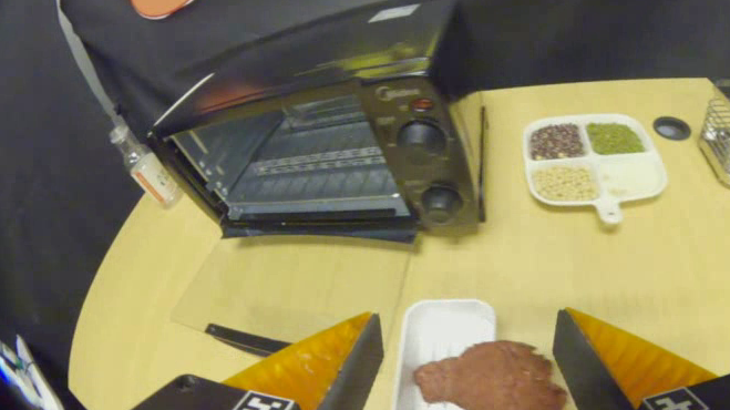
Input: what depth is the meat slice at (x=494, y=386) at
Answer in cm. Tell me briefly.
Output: About 17.6 cm from the camera.
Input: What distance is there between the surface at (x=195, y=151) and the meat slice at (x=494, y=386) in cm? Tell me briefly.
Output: Around 41.2 cm.
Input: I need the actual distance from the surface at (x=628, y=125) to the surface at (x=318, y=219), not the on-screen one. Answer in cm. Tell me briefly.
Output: About 40.9 cm apart.
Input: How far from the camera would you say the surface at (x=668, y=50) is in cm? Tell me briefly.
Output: About 41.7 cm from the camera.
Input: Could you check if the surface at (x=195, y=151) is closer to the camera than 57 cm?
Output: yep
